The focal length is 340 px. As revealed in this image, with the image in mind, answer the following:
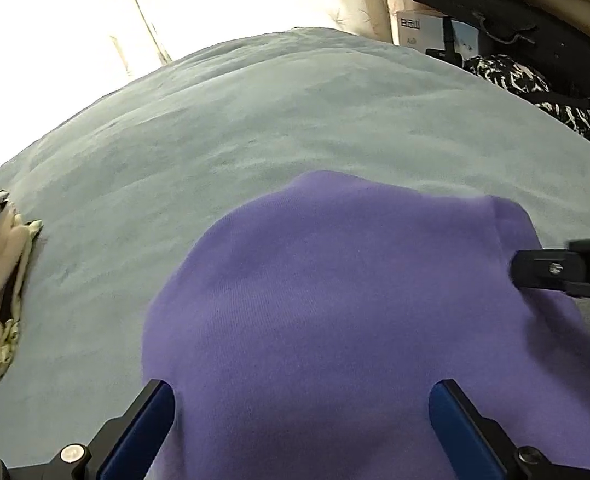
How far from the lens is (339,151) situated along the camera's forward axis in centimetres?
32.7

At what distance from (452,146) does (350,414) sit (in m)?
0.296

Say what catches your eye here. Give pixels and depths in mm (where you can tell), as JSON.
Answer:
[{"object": "purple garment", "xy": [328, 337]}, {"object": "light blue bed cover", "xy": [244, 129], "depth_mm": 403}]

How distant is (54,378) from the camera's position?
0.648 feet

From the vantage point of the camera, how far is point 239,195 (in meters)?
0.309

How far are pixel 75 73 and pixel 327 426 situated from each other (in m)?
1.243

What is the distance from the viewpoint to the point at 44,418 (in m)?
0.172

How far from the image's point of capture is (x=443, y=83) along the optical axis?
420 millimetres

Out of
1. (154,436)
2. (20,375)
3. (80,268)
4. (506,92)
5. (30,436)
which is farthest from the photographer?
(506,92)

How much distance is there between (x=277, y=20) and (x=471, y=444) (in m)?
1.186

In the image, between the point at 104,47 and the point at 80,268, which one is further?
the point at 104,47

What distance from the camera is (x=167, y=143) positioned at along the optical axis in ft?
1.403

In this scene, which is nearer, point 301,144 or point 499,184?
point 499,184

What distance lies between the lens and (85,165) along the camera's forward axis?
470 millimetres

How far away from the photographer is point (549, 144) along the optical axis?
0.940ft

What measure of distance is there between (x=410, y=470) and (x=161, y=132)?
503mm

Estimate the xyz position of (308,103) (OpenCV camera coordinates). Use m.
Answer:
(0.018, -0.181, 0.420)

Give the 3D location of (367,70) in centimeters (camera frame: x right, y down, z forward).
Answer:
(11.1, -27.1, 47.9)
